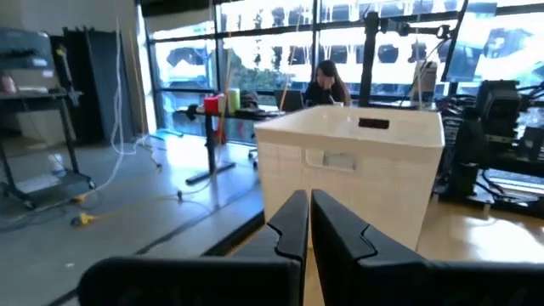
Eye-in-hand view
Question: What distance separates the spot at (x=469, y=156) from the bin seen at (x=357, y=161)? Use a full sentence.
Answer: Going straight from the spot at (x=469, y=156) to the bin seen at (x=357, y=161) covers 29.6 cm.

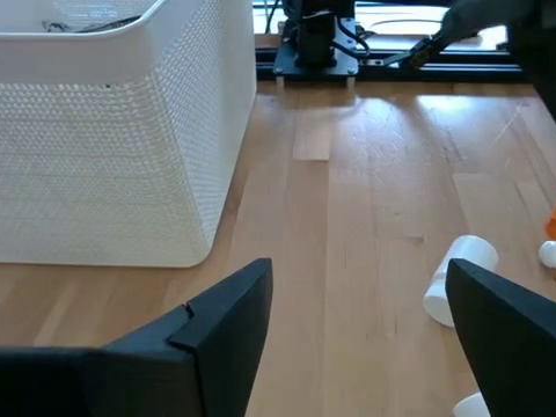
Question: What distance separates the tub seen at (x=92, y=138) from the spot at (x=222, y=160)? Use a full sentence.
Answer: Going straight from the tub seen at (x=92, y=138) to the spot at (x=222, y=160) covers 15.3 cm.

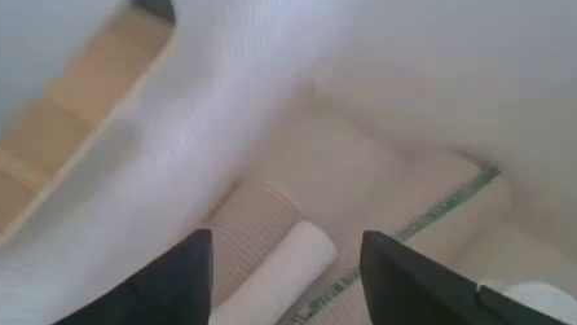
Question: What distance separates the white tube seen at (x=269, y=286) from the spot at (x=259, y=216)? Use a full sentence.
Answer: Going straight from the white tube seen at (x=269, y=286) to the spot at (x=259, y=216) covers 4.0 cm.

